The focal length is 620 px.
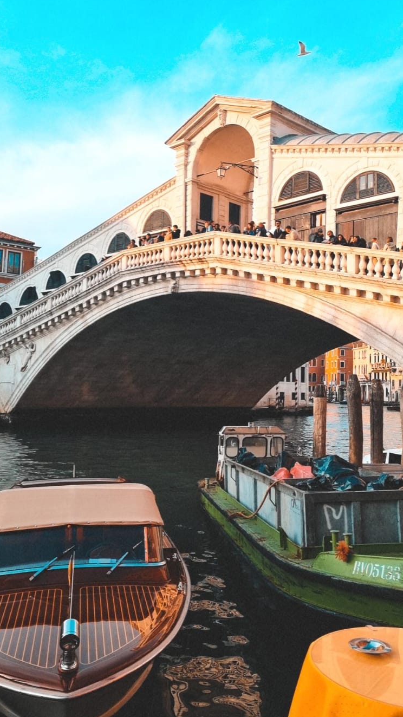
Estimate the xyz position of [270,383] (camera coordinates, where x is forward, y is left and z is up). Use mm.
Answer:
(32220, -3595, -1299)

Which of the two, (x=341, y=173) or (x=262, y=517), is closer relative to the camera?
(x=262, y=517)

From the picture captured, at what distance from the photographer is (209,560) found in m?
8.35

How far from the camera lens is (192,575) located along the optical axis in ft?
25.3

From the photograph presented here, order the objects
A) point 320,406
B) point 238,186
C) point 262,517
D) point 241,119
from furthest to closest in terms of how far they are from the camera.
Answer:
1. point 238,186
2. point 241,119
3. point 320,406
4. point 262,517

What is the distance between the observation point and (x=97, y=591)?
180 inches

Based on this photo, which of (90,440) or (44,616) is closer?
(44,616)

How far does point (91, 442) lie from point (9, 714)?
16.9 m

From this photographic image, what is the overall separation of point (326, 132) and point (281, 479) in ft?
60.1

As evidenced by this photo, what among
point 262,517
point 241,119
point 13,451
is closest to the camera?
point 262,517

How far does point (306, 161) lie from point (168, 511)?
40.6 feet

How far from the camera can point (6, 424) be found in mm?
25033

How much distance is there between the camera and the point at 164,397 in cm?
2924

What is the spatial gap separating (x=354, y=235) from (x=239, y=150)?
8520mm

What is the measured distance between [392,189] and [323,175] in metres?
2.57

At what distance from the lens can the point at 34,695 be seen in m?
3.46

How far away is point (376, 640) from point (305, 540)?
4483 millimetres

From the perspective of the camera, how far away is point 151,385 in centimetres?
2788

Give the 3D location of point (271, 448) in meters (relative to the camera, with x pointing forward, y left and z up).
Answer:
(10.71, -1.20, -1.55)

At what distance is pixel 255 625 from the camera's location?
20.5ft

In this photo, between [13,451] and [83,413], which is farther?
[83,413]

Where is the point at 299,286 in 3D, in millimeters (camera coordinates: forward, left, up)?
(14460, -2309, 1690)

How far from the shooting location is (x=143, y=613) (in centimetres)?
439
